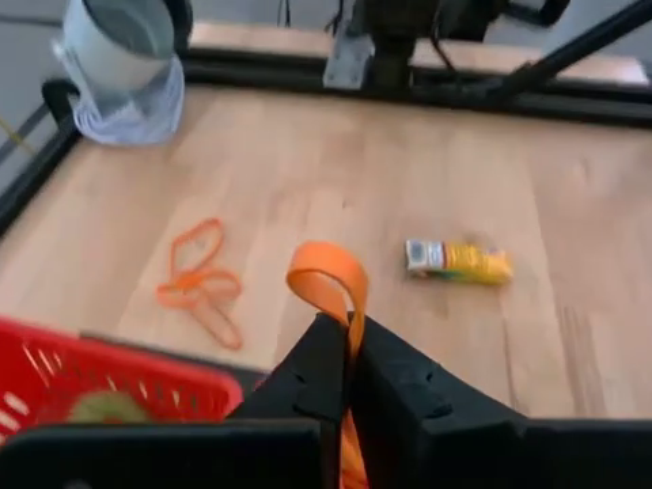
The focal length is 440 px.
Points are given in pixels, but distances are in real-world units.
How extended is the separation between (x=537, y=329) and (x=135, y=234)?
384mm

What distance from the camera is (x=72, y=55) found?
0.443m

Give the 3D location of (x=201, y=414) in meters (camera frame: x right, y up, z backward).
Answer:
(-0.047, -0.064, -0.161)

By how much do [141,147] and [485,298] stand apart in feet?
1.358

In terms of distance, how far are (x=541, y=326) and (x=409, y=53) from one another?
14.14 inches

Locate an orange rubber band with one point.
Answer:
(326,277)

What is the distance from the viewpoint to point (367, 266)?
41.6cm

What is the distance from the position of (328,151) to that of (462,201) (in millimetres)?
161

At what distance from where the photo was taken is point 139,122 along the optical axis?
19.91 inches

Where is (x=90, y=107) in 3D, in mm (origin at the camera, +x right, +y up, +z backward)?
(-278, 161, -502)

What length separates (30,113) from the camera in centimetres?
196.4

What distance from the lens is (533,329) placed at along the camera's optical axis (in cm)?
38.0

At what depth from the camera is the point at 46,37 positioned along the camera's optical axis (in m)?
2.395

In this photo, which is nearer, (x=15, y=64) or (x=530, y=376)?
(x=530, y=376)

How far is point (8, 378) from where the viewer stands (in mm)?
172

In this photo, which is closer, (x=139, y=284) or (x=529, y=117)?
(x=139, y=284)

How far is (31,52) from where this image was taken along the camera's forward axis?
2.292 metres

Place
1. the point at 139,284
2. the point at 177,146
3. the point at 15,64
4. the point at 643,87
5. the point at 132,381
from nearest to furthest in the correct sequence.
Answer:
the point at 132,381 < the point at 139,284 < the point at 177,146 < the point at 643,87 < the point at 15,64
